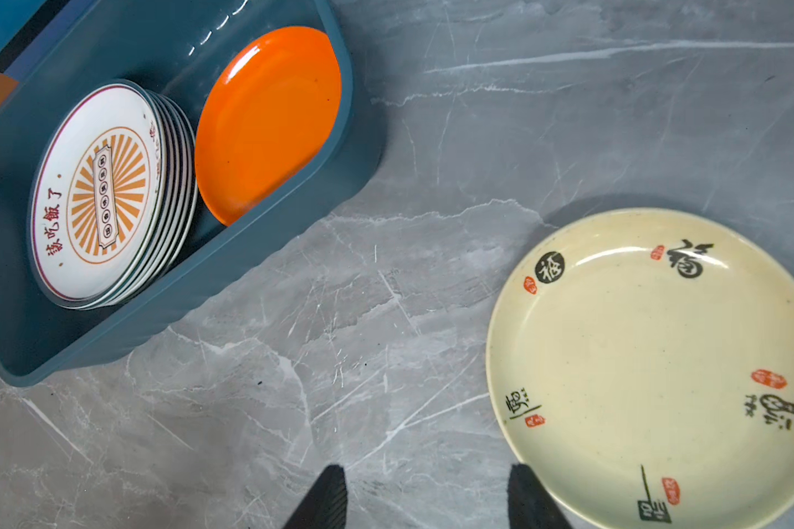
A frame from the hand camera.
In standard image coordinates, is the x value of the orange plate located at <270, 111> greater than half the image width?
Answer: no
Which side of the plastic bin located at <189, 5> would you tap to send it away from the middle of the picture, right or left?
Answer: right
